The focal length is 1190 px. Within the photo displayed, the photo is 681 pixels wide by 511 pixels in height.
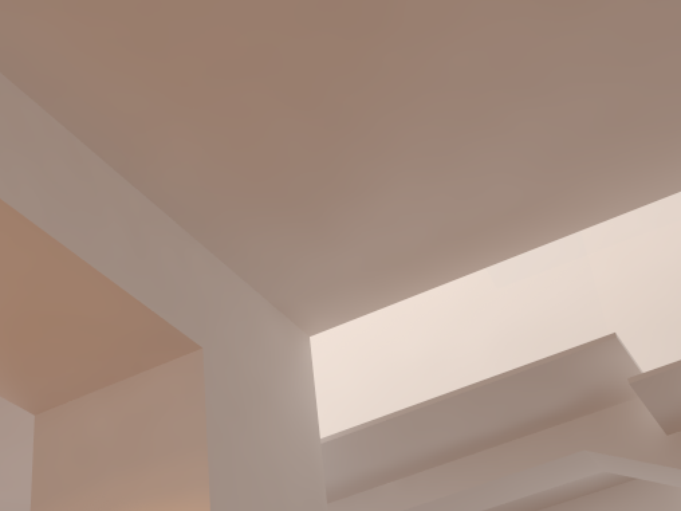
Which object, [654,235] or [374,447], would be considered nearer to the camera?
[374,447]

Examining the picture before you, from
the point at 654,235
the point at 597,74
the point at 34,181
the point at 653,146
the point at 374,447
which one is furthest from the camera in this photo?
the point at 654,235

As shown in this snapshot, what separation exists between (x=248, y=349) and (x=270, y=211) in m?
0.46

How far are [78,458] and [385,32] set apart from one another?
156 centimetres

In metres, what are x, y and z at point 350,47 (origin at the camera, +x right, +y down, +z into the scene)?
(0.03, -0.55, 3.20)

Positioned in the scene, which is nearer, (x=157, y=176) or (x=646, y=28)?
(x=646, y=28)

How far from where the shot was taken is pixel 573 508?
4.79 m

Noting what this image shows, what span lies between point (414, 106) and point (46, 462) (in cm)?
155

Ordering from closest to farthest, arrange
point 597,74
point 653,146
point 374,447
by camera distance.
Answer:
point 597,74 → point 653,146 → point 374,447

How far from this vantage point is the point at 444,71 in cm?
330

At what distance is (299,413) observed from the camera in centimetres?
399

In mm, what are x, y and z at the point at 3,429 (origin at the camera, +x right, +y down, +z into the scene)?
(-1287, 669, 4617)

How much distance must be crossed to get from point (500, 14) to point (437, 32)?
173 millimetres

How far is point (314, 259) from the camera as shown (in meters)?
3.94

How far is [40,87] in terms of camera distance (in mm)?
3214

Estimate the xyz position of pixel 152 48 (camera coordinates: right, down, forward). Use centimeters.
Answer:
(-48, -53, 314)

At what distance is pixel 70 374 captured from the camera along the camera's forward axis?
3.61 m

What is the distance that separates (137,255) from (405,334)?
2.42m

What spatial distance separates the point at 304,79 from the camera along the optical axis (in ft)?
10.8

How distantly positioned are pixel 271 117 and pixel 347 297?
0.94 m

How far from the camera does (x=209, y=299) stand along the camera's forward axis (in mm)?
3724

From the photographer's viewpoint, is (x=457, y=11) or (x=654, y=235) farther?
(x=654, y=235)

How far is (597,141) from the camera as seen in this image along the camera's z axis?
11.8ft
